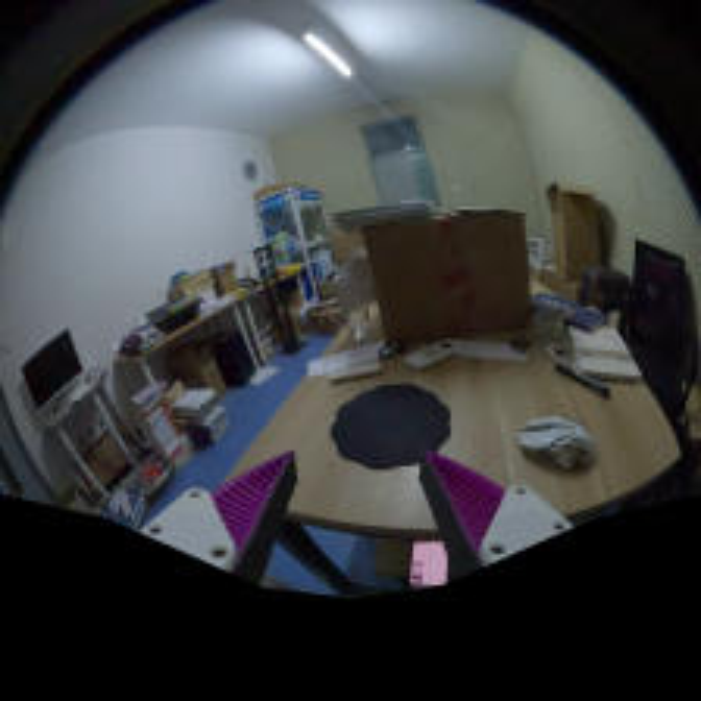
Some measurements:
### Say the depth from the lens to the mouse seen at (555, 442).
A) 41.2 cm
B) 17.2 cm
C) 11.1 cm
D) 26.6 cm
D) 26.6 cm

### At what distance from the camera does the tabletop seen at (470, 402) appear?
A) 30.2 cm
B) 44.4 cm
B) 44.4 cm

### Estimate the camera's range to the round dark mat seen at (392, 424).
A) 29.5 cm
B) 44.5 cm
B) 44.5 cm

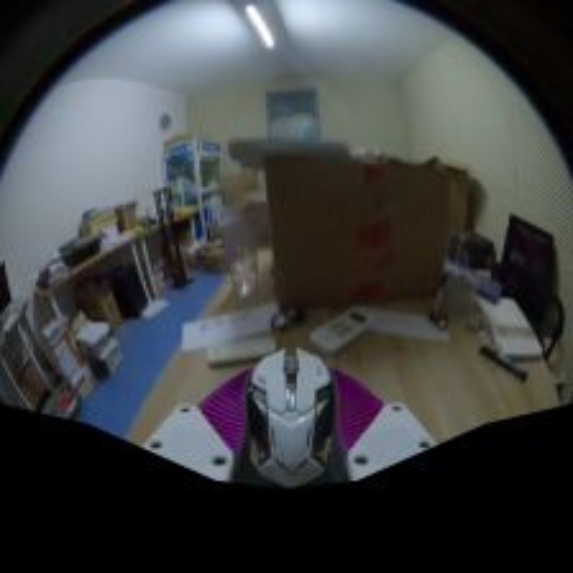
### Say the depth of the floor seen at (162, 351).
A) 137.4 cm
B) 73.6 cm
A) 137.4 cm

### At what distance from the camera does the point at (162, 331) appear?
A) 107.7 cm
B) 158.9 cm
B) 158.9 cm

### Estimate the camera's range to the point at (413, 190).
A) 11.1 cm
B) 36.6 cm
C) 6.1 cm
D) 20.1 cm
B) 36.6 cm

